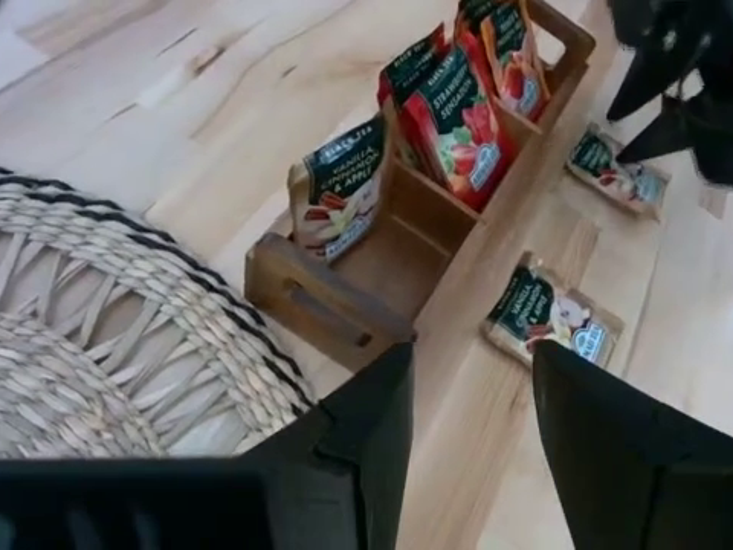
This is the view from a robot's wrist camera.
Measured against the claw, the dark label located at <342, 162> lies left.
Pointing the TCP at the dark label located at <342, 162> means moving it in the image up.
In the gripper's forward direction, the gap from the tips to the red strawberry tea packet located at <464, 142> measures 161 millimetres.
Relative to my fingers, the wooden tray located at <348, 304> is on my left.
To be level with the wooden tray located at <348, 304>, the gripper must still advance 72 millimetres.
In the wrist camera image, the vertical offset of the red strawberry tea packet located at <464, 142> from the gripper's pointing line is 35 millimetres up.
In the gripper's forward direction, the gap from the tips to the dark label located at <342, 162> measures 100 millimetres.
